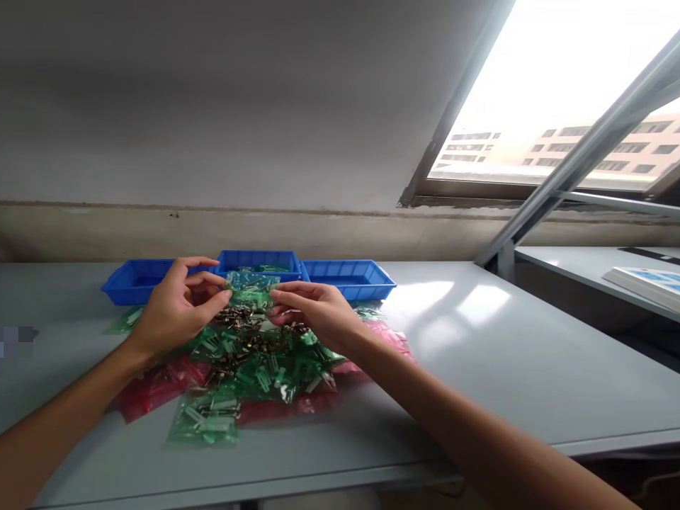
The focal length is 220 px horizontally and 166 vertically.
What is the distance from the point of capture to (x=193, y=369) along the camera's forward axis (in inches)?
8.45

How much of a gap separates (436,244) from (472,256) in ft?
0.373

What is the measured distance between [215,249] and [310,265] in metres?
0.261

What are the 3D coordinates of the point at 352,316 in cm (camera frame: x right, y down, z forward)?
(1.0, 8.4, 24.3)

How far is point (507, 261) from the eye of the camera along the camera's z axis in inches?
25.22

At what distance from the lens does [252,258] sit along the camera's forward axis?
427 millimetres

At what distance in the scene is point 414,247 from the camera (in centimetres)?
67.2

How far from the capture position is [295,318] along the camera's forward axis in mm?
273

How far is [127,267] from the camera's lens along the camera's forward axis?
11.51 inches

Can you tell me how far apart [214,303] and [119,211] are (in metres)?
0.417

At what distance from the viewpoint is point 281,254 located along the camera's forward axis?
1.441ft

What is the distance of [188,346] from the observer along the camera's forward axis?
23.3cm

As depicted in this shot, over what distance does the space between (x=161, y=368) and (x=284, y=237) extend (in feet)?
1.315

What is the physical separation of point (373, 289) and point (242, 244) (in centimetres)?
32.7

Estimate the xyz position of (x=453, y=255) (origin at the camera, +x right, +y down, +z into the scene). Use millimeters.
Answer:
(294, 2, 716)

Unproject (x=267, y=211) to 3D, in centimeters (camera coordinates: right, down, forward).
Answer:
(-16.2, -13.2, 47.9)

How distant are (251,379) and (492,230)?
72.0 centimetres

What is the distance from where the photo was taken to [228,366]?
0.745 ft
